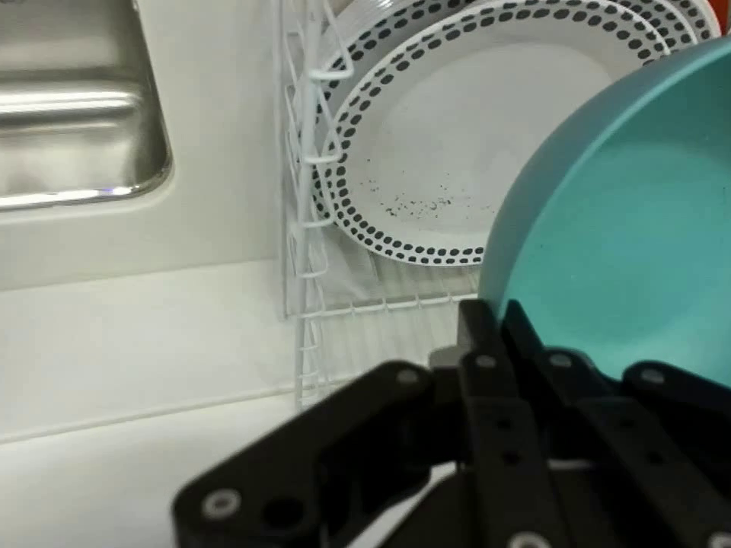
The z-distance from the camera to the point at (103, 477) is 460 mm.
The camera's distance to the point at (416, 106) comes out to 374 mm.
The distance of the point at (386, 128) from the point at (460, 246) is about 165 mm.
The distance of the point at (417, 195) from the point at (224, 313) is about 238 mm.
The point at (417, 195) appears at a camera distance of 452 mm.
